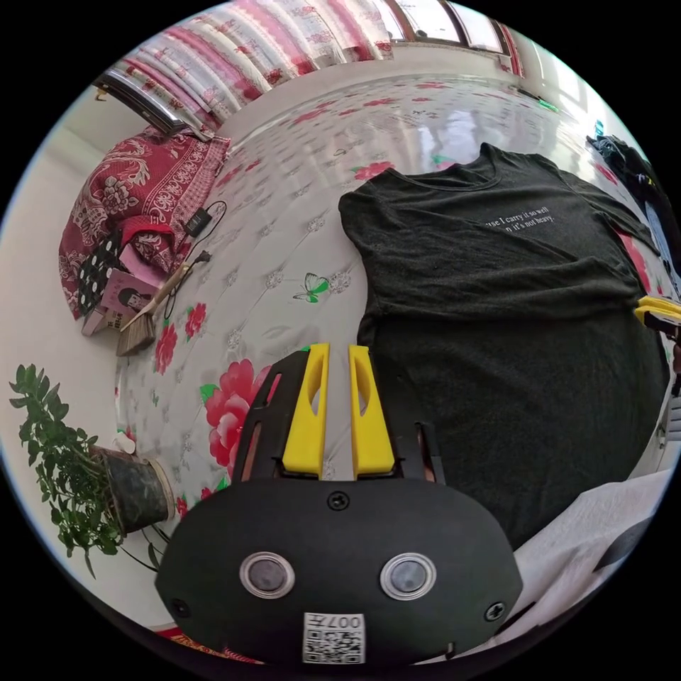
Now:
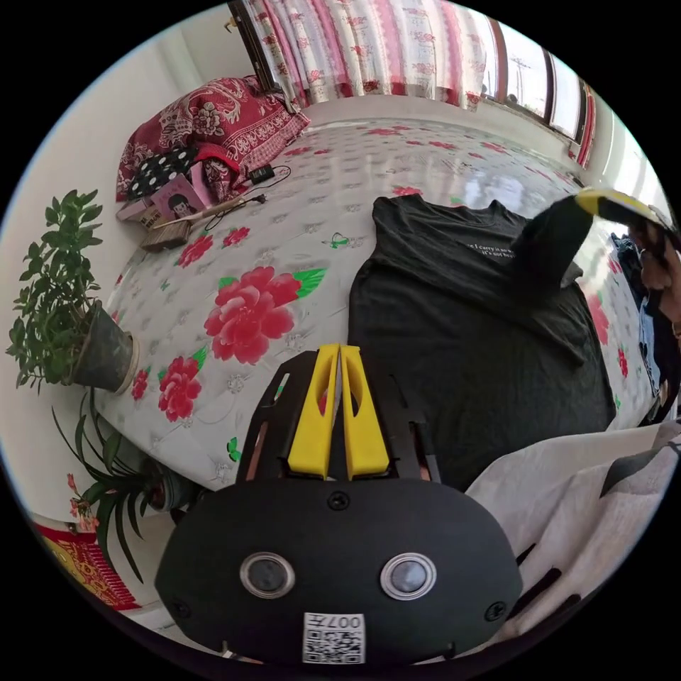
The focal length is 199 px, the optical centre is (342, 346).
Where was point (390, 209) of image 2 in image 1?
[365, 208]
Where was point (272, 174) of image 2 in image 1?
[208, 218]
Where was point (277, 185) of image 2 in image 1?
[216, 229]
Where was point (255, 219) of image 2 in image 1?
[207, 287]
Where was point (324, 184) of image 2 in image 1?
[267, 203]
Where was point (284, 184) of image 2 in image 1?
[224, 225]
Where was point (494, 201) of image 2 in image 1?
[483, 145]
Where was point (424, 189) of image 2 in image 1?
[389, 158]
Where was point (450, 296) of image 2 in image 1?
[507, 327]
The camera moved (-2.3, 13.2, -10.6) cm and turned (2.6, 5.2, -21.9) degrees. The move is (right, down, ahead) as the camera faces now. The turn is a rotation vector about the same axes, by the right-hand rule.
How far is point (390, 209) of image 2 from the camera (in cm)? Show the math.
Same point in image 1: (365, 208)
Lens distortion: too large to triangulate
Depth by eye ≈ 36.5 cm
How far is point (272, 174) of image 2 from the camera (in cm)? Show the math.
Same point in image 1: (208, 218)
Lens distortion: too large to triangulate
Depth by eye ≈ 58.2 cm
